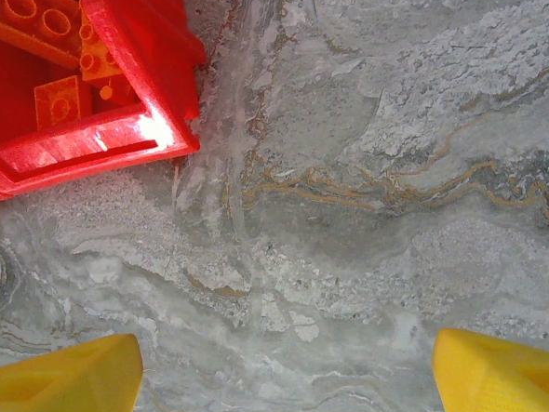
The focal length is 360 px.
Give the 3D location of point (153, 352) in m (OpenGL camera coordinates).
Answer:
(-0.068, -0.083, -0.203)

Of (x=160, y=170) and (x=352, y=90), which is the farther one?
(x=160, y=170)

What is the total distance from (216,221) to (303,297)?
6.0cm

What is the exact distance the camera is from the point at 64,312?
0.741ft

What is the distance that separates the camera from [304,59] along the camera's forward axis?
0.181 m

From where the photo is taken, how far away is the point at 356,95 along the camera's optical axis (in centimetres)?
17.2

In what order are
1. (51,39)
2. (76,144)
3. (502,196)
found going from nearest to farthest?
(502,196) → (76,144) → (51,39)

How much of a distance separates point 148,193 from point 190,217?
3.1 cm

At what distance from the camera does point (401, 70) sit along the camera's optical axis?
0.165 meters

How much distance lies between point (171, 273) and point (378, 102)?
0.140 meters

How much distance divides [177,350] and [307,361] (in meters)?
0.074

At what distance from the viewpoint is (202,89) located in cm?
20.0

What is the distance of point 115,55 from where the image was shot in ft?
0.439

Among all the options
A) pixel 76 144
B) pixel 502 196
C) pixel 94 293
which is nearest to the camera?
pixel 502 196

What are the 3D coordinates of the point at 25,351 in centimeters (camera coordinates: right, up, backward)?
(-16.1, -9.4, -23.6)

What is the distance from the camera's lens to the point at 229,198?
7.54 inches

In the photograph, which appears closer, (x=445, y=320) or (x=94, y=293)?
(x=445, y=320)

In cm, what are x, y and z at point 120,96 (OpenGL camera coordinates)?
(-8.1, 5.8, -19.3)

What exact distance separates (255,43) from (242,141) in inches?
2.04

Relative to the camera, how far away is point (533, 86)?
5.81 inches

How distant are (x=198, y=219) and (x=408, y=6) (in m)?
0.146

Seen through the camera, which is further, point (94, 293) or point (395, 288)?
point (94, 293)

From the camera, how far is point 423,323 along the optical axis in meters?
0.158
